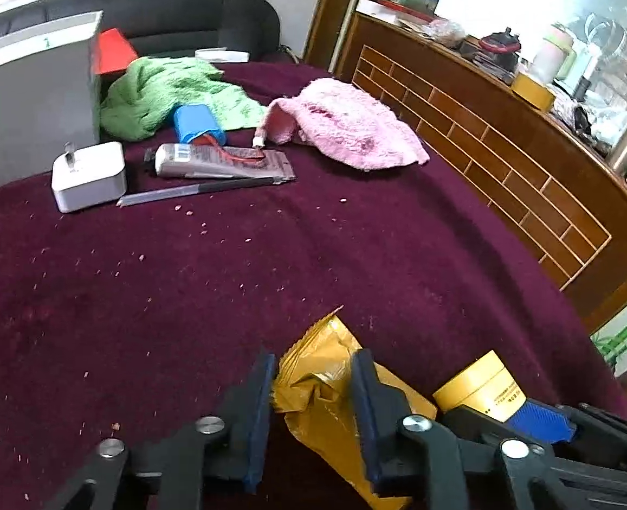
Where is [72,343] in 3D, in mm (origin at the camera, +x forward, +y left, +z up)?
(124, 115, -40)

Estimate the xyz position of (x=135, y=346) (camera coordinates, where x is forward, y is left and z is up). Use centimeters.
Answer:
(13.5, 8.3, -4.2)

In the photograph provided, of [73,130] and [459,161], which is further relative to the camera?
[459,161]

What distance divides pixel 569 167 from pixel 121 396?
0.837 m

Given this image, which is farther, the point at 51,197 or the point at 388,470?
the point at 51,197

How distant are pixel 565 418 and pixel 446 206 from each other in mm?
195

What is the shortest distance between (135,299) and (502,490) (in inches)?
6.64

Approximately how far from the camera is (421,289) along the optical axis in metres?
0.205

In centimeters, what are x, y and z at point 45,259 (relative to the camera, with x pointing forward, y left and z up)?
(14.7, 15.5, 0.1)

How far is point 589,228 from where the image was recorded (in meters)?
0.563

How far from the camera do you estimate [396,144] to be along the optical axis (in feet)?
0.932

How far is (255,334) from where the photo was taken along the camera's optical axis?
0.514ft

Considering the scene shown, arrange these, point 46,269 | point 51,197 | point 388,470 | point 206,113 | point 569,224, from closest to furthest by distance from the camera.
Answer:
point 388,470, point 46,269, point 51,197, point 206,113, point 569,224

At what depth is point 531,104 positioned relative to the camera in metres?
0.581

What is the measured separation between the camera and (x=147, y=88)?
27.1 centimetres

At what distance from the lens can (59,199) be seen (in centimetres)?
16.2

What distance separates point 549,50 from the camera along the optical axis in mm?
623

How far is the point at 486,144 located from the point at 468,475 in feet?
2.741

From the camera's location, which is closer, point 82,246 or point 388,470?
point 388,470

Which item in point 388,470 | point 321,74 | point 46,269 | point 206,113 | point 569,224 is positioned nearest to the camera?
point 388,470

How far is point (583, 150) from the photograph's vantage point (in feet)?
1.712

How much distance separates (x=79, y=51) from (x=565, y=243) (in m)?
0.889

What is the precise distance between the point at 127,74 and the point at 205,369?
12.32 inches
